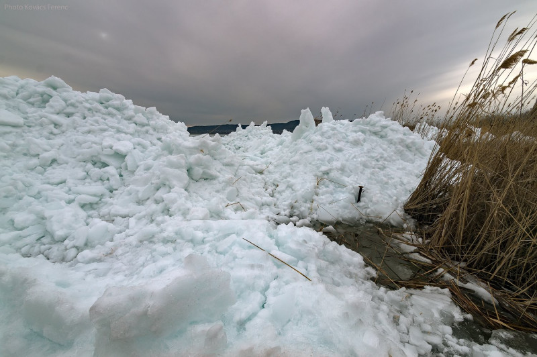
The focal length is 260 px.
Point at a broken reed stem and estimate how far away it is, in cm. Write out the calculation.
Location: (277, 258)
Edges: (242, 238), (311, 280)
Span in the image = √((311 − 242)² + (280 − 238)²) = 81 px
True span ≈ 76.1 cm
Depth = focal length × true span / span in the image = 260 × 76.1 / 81 = 244.3 cm
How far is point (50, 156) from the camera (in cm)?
348.7
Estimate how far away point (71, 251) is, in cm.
258.2
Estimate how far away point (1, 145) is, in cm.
333.0
